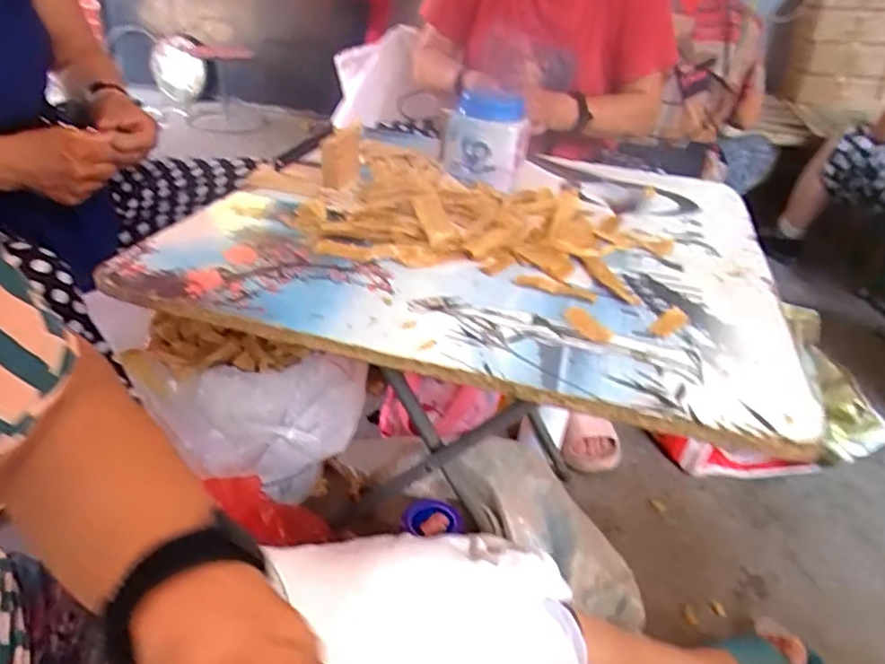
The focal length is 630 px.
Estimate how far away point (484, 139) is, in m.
0.72
